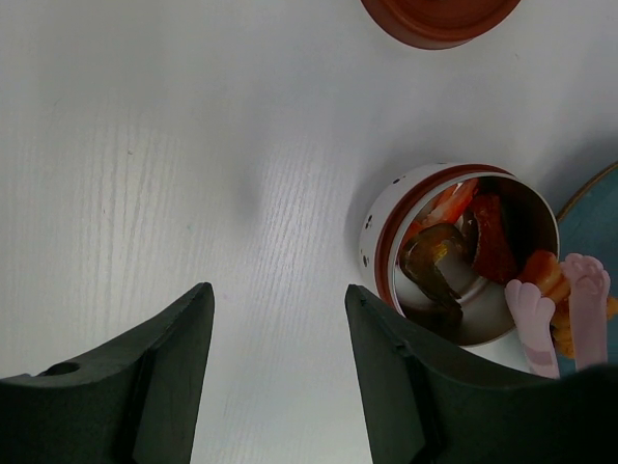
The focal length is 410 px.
Q: How far is the glossy round teal plate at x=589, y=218 beyond where the jaws currently end, along the gripper axis?
A: Close to 12.4 cm.
Q: teleop check: sideways distance from claw to the glossy round teal plate?
A: Around 22.3 cm to the right.
